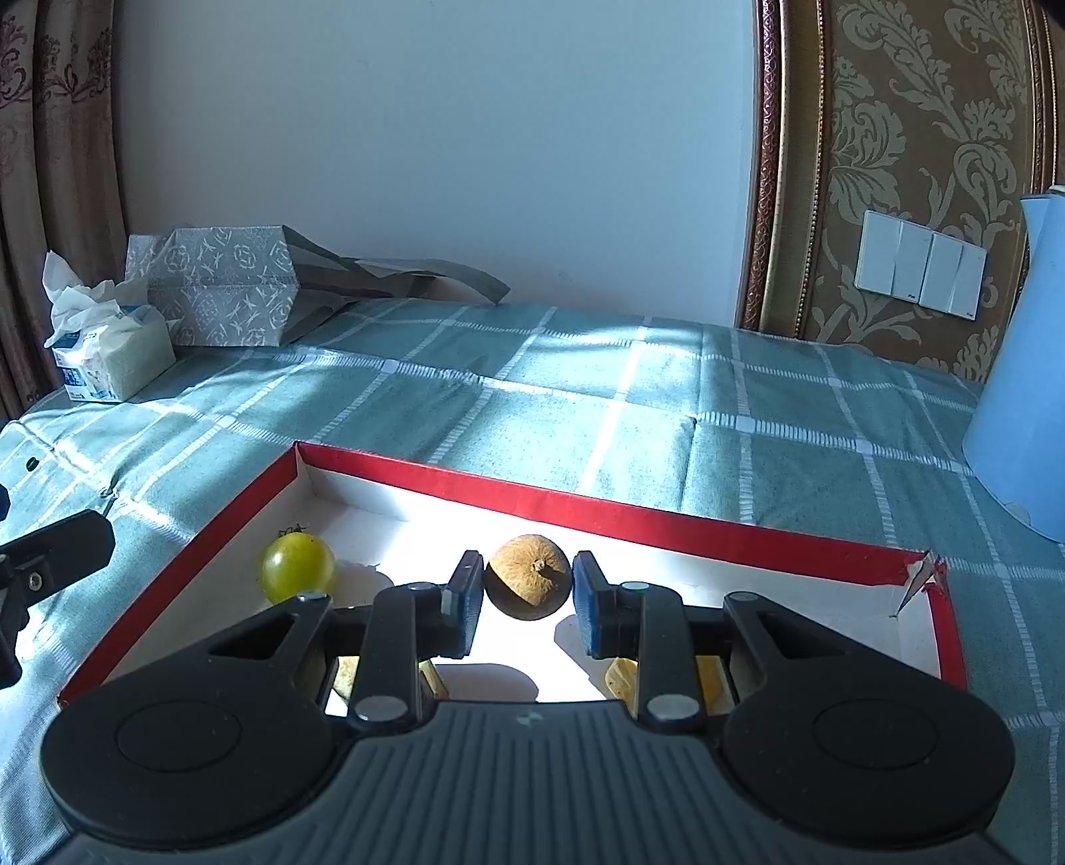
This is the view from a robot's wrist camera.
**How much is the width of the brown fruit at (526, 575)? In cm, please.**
I'd estimate 2.3 centimeters.

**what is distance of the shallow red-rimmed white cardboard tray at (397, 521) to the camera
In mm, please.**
Depth: 234 millimeters.

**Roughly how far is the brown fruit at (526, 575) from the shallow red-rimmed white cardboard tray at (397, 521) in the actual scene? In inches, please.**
The distance is about 4.9 inches.

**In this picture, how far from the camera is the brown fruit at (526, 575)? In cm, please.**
12.5 centimeters, roughly.

